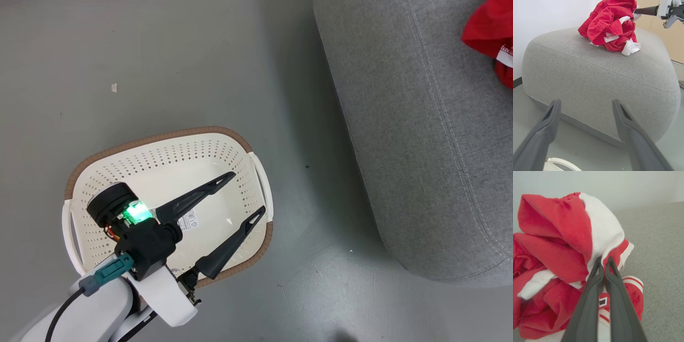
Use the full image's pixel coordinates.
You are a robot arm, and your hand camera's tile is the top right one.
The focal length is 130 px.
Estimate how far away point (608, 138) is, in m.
0.445
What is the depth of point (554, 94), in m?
0.434
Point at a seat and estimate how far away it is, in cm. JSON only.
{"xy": [599, 80], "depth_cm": 36.3}
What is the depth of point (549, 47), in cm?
40.8
